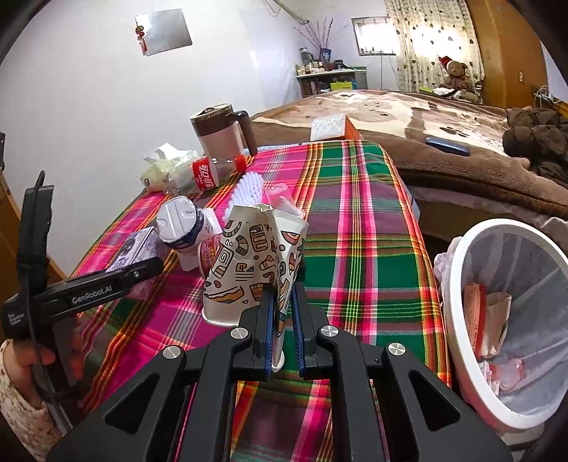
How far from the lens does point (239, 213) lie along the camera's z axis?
0.121m

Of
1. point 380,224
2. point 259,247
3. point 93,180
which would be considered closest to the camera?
point 259,247

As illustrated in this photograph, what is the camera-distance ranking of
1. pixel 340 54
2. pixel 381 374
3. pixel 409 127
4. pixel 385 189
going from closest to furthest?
pixel 381 374 < pixel 385 189 < pixel 409 127 < pixel 340 54

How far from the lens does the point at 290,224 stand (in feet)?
0.382

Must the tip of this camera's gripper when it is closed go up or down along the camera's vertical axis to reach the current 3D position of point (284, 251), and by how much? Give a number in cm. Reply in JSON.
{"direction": "up", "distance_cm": 2.9}

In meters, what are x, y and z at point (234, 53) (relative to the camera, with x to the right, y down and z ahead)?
(-0.359, -1.517, 1.319)

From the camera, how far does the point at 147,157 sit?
44.1 centimetres

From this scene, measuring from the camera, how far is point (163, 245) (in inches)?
8.04

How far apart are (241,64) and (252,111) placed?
0.460 meters

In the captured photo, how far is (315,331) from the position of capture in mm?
79

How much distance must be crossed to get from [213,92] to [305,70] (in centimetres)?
129.0

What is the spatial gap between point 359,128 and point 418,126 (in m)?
0.254

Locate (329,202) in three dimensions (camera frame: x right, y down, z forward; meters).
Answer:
(0.062, -0.042, 0.260)

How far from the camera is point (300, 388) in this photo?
0.117 metres

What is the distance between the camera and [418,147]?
0.443m

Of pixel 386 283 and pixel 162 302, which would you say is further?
pixel 162 302

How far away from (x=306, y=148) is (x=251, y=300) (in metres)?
0.351

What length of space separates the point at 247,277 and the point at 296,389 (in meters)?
0.083

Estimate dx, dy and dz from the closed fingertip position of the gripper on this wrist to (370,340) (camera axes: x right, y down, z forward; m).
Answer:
(0.062, 0.035, 0.001)

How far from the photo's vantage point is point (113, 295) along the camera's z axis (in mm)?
120

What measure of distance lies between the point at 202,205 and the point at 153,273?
7.06 inches

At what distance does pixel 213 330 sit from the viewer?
16.7cm

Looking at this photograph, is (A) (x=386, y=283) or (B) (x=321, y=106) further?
(B) (x=321, y=106)

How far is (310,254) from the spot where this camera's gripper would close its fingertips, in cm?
8.5

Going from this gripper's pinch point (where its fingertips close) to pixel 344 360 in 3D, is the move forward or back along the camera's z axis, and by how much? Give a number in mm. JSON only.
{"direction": "back", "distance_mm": 68}

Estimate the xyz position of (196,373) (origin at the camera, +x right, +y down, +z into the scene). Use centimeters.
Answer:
(-2.8, 4.7, 6.1)

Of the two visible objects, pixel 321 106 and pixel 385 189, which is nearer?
pixel 385 189
